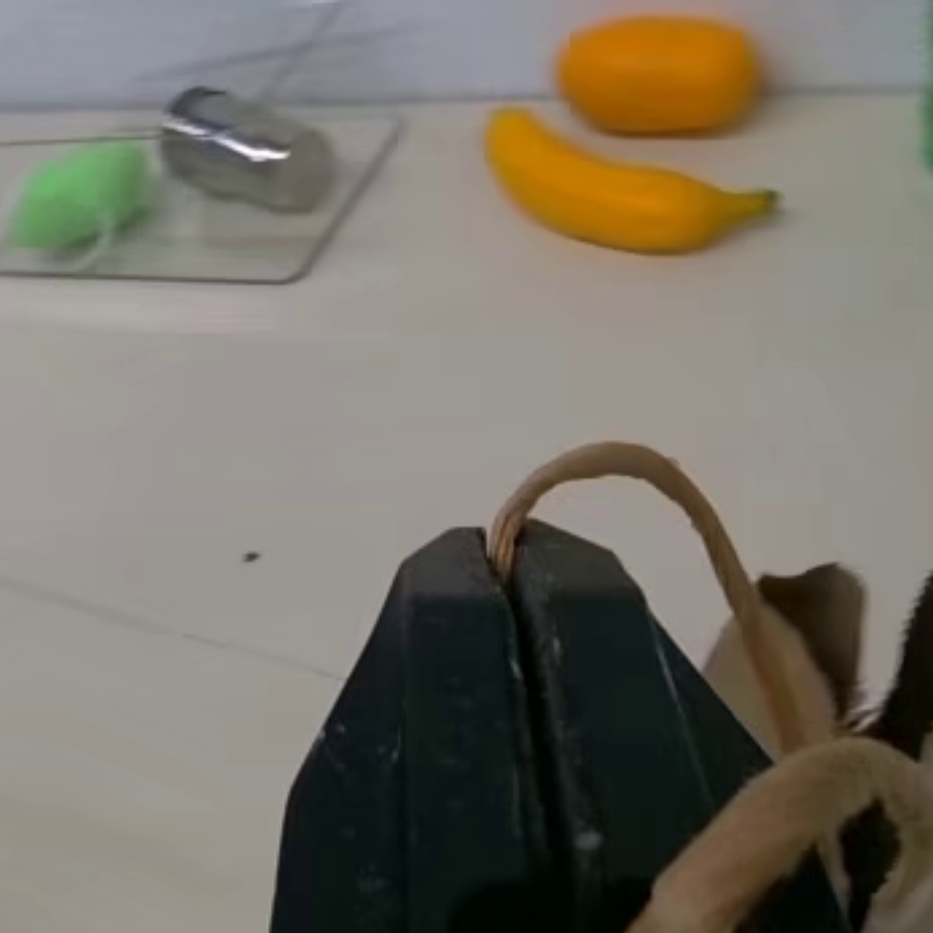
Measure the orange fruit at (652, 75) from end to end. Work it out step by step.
True size ~ 10.6 cm
Edges: (557, 75), (759, 75)
Size in the image = 759 - 557 = 202 px
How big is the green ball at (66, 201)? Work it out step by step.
True size ~ 8.5 cm
Edges: (12, 220), (150, 174)
Size in the image = sqrt((150 - 12)**2 + (220 - 174)**2) = 145 px
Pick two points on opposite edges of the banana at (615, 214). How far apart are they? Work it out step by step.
True size ~ 3.9 cm
Edges: (605, 245), (631, 166)
Size in the image = sqrt((631 - 605)**2 + (245 - 166)**2) = 83 px
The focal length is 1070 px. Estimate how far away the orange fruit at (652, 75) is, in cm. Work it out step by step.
Distance from the camera = focal length * true size / size in the image = 1070 * 10.6 / 202 = 56.1 cm
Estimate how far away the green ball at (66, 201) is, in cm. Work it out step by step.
Distance from the camera = focal length * true size / size in the image = 1070 * 8.5 / 145 = 62.7 cm
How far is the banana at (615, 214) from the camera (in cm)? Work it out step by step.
Distance from the camera = focal length * true size / size in the image = 1070 * 3.9 / 83 = 50.3 cm
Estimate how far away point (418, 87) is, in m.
0.658
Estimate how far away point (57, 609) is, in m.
0.456
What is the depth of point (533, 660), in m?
0.074
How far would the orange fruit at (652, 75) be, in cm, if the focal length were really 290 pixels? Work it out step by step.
Distance from the camera = focal length * true size / size in the image = 290 * 10.6 / 202 = 15.2 cm
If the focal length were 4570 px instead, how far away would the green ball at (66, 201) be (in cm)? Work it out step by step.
Distance from the camera = focal length * true size / size in the image = 4570 * 8.5 / 145 = 267.9 cm
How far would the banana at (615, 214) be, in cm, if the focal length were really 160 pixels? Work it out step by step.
Distance from the camera = focal length * true size / size in the image = 160 * 3.9 / 83 = 7.5 cm
